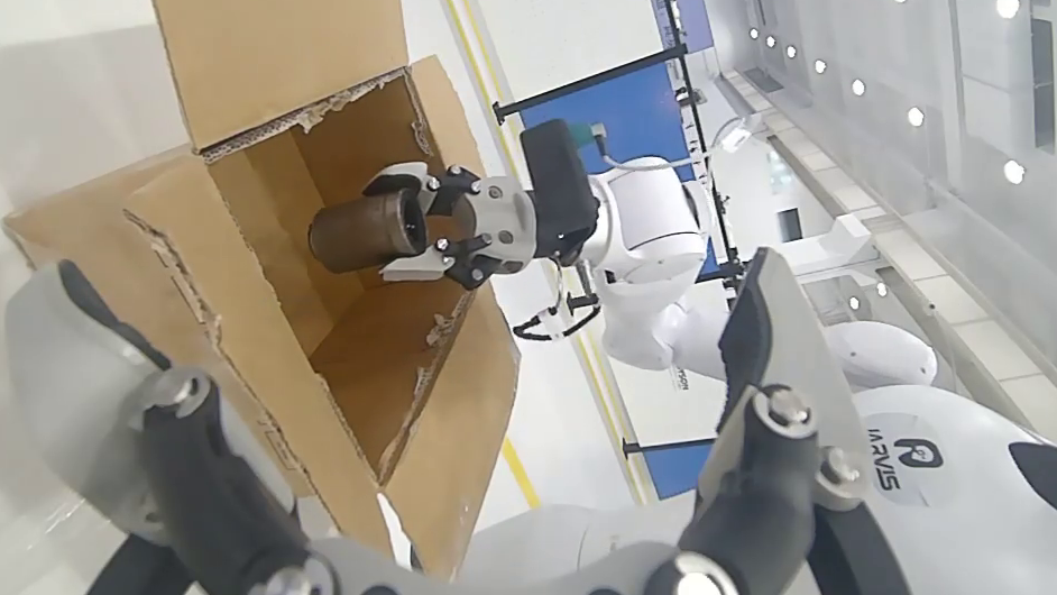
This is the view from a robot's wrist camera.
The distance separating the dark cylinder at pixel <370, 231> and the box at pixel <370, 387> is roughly 144 mm.
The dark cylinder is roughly 49 mm across.
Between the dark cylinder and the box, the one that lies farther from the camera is the box.
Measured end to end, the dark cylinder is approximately 85 mm.
